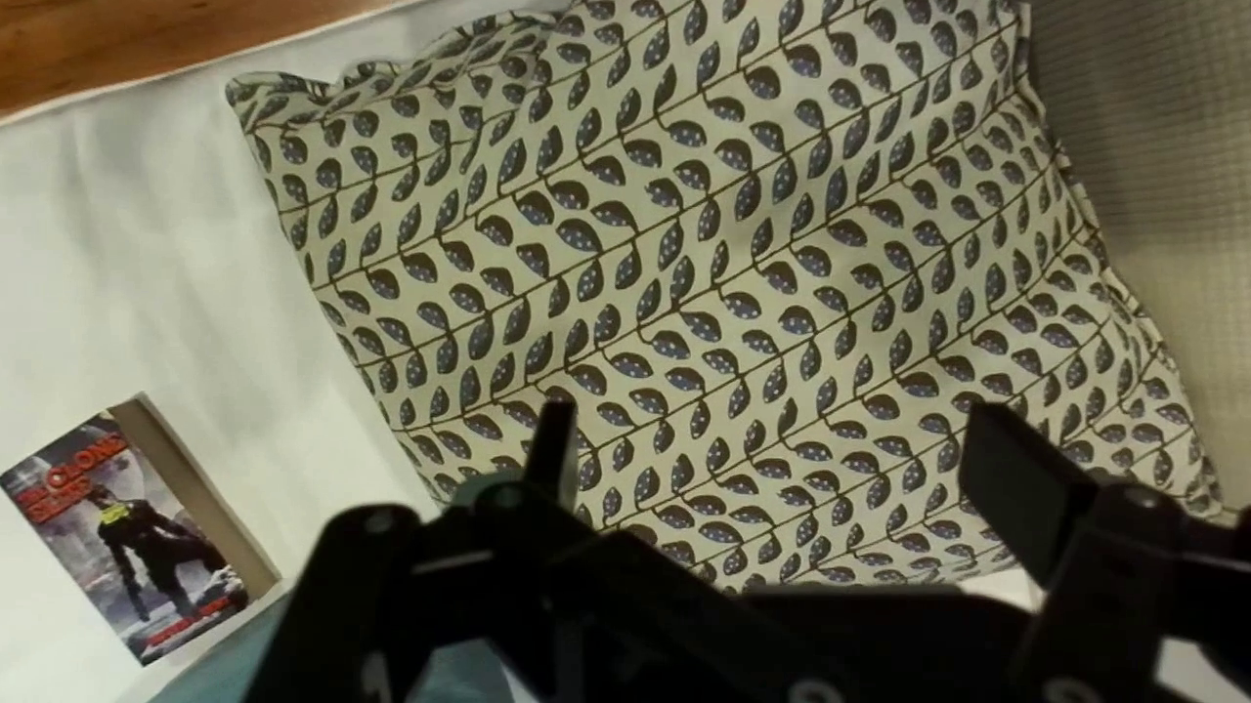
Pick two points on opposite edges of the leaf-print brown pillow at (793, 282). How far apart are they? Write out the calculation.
Physical size ~ 41.5 cm
Edges: (361, 380), (1095, 214)
Size in pixels = sqrt((1095 - 361)**2 + (380 - 214)**2) = 753 px
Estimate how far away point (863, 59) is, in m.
0.340
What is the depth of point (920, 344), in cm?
36.3
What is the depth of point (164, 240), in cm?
50.3
